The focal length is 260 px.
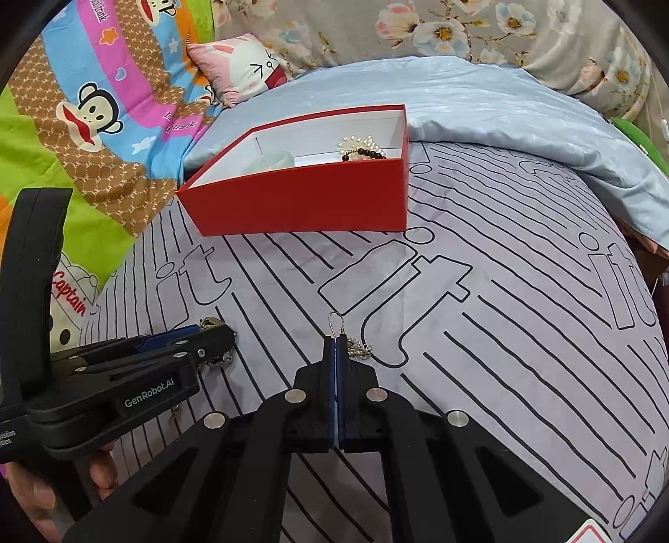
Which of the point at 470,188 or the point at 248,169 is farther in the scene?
the point at 248,169

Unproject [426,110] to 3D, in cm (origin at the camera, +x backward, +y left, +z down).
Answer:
(-31.3, -13.7, -25.9)

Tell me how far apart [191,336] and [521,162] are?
39.4 cm

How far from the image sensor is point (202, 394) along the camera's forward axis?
154mm

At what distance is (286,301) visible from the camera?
18.9 centimetres

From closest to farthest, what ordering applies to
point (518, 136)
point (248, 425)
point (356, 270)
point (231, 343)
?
point (248, 425), point (231, 343), point (356, 270), point (518, 136)

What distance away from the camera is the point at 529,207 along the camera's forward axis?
0.195m

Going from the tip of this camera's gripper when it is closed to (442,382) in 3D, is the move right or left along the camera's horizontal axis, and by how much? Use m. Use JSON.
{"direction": "right", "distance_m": 0.059}

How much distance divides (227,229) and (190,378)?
0.639 feet

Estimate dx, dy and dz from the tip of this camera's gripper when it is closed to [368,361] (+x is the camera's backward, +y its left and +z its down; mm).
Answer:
(-19, -18, 12)

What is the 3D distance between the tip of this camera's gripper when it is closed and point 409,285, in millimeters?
75

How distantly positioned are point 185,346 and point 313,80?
98.4 cm

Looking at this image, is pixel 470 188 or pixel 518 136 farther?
pixel 518 136

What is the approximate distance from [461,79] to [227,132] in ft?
2.130

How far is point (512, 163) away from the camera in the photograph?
0.812 ft

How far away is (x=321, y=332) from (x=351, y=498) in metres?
0.106

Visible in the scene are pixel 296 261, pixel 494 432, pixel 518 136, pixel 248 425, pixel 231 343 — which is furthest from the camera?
pixel 518 136

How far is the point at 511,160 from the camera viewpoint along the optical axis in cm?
25.3

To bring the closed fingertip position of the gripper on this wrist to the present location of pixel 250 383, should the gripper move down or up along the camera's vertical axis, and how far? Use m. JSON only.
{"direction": "down", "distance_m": 0.031}

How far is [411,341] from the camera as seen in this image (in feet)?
0.492

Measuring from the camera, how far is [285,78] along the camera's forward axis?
85.4 centimetres

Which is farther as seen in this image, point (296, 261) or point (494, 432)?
point (296, 261)

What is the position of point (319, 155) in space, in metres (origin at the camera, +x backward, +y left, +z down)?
(-0.343, 0.023, -0.181)

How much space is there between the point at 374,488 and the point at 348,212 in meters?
0.193

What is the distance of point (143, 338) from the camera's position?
0.459 ft

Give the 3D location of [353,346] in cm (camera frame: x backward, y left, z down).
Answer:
(-15.7, -1.1, 4.0)

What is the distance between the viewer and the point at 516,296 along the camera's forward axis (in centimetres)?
14.7
